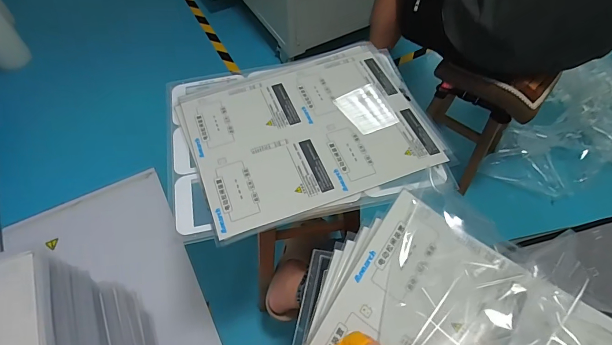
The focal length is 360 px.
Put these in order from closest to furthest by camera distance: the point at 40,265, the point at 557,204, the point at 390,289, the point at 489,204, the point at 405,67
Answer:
the point at 390,289, the point at 40,265, the point at 557,204, the point at 489,204, the point at 405,67

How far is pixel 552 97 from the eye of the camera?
4.756ft

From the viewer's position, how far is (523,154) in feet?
4.118

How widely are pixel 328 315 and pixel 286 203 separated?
0.608 feet

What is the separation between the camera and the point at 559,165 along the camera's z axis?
1.257 metres

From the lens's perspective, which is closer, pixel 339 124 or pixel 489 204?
pixel 339 124

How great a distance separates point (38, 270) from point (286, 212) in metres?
0.428

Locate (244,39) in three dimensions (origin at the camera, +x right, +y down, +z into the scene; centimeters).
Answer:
(-27.6, -60.0, 164.8)

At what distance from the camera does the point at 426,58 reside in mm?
1574

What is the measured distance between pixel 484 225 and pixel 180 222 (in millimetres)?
1205

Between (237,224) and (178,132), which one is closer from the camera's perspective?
(237,224)

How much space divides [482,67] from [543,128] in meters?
0.776

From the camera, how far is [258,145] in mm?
583

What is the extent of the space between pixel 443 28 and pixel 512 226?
85.0 cm

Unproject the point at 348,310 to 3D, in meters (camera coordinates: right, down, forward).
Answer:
(0.046, 0.148, 0.391)

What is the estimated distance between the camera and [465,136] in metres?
1.077

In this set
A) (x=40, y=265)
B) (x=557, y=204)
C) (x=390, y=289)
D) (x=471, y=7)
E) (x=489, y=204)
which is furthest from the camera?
(x=489, y=204)

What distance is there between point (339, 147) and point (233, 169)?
16.8 cm

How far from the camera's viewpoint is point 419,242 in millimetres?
432

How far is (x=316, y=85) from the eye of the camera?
2.147 feet

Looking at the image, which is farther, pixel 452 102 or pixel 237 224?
pixel 452 102

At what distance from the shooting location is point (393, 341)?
1.291ft

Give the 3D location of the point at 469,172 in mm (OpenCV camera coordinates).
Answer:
(495, 1, 1101)
